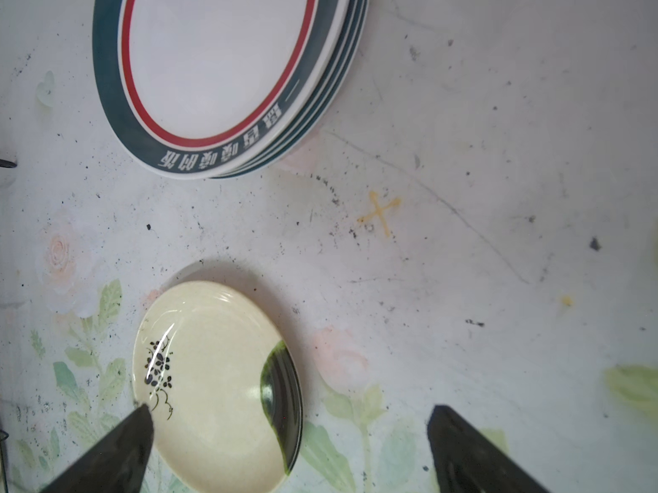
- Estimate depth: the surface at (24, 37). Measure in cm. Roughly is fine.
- 27 cm
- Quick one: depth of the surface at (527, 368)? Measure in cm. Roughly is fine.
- 15 cm
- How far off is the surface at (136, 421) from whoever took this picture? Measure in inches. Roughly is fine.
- 3 in
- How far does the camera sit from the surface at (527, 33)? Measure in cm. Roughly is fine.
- 15 cm
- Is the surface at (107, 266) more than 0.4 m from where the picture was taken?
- no
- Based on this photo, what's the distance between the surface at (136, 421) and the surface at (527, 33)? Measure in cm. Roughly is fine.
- 22 cm
